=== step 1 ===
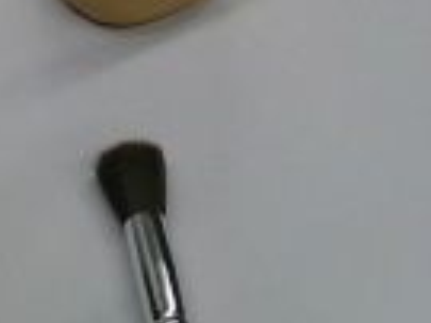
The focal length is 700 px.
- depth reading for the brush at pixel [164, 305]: 21 centimetres
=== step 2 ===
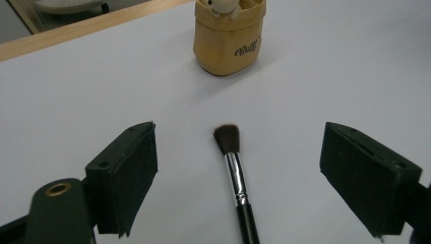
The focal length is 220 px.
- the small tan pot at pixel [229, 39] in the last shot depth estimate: 23 centimetres
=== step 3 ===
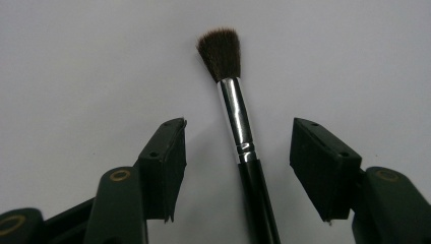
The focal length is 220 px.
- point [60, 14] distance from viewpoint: 15 centimetres
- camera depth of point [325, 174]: 7 centimetres
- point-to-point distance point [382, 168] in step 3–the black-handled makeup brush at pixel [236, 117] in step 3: 7 centimetres
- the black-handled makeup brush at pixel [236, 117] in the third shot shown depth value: 12 centimetres
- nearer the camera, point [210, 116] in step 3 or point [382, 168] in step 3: point [382, 168] in step 3
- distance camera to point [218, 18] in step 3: 14 centimetres
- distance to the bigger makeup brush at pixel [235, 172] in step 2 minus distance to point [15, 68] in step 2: -10 centimetres
